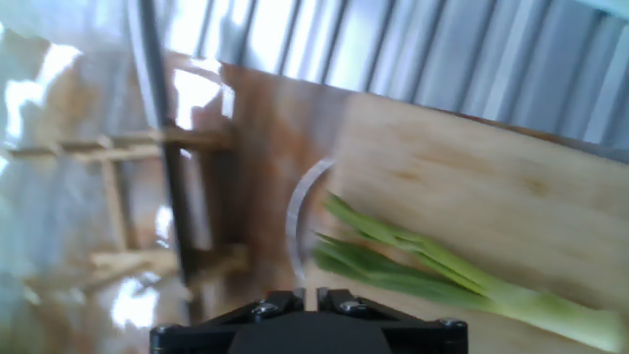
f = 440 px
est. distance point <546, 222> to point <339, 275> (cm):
17.2
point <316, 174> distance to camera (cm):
39.8
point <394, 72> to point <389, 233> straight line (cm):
13.9
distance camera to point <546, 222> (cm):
34.8
